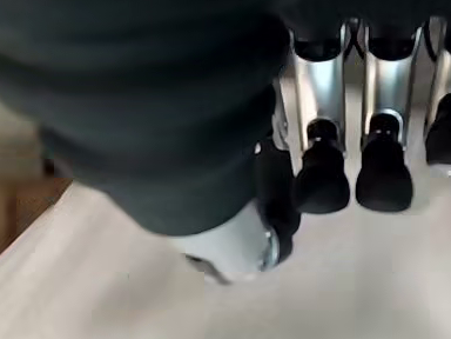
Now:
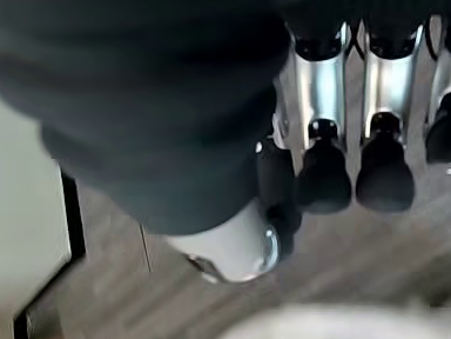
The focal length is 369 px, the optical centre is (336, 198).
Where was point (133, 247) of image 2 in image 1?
hidden
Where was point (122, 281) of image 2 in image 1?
hidden
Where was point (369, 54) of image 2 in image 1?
on the gripper
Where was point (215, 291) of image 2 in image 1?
hidden
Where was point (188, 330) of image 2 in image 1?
hidden
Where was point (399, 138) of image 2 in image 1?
on the gripper
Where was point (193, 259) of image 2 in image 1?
on the gripper
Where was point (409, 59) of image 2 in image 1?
on the gripper
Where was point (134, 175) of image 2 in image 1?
on the gripper
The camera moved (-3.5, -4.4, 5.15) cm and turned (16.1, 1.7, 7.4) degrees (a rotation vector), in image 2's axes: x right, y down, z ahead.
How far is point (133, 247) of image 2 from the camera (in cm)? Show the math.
In image 1: hidden, so can't triangulate
Depth ≈ 109.0 cm
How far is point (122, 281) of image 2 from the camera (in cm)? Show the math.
In image 1: hidden, so can't triangulate
Depth ≈ 110.4 cm
